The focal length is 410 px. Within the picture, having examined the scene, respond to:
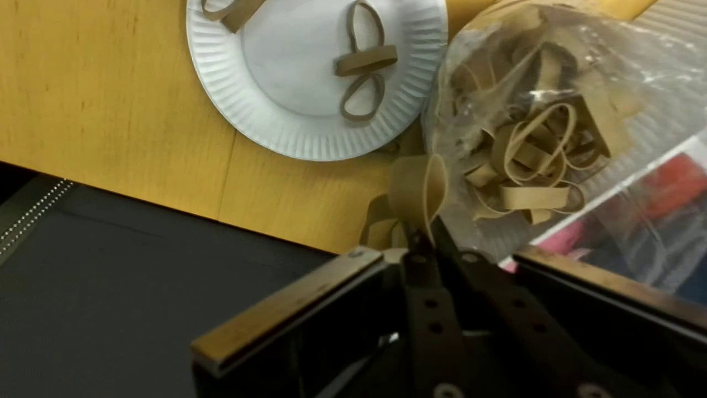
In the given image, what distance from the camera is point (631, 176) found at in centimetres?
25.3

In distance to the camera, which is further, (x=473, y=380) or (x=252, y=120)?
(x=252, y=120)

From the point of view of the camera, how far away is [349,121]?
41.0 cm

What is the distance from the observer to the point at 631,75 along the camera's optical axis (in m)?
0.22

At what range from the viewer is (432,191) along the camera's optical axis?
15.3 centimetres

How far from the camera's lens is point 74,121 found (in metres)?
0.43

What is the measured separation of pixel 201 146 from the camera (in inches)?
17.43

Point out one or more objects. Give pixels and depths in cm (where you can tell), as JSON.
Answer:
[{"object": "band", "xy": [411, 184]}, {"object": "white paper plate", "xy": [292, 66], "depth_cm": 38.0}]

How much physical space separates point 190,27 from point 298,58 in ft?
0.32

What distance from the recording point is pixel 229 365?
0.08 meters

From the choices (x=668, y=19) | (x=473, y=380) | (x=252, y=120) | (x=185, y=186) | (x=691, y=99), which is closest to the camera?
(x=473, y=380)

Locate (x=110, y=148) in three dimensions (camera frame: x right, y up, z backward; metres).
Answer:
(-0.268, 0.057, -0.449)

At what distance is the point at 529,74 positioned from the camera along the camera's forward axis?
22.6cm

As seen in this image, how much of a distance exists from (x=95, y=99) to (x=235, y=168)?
6.02 inches

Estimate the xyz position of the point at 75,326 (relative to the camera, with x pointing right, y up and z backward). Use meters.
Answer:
(-0.293, -0.134, -0.428)

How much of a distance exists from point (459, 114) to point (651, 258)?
0.896 ft

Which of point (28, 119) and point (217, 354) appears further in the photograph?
point (28, 119)

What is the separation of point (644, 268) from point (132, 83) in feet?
1.72
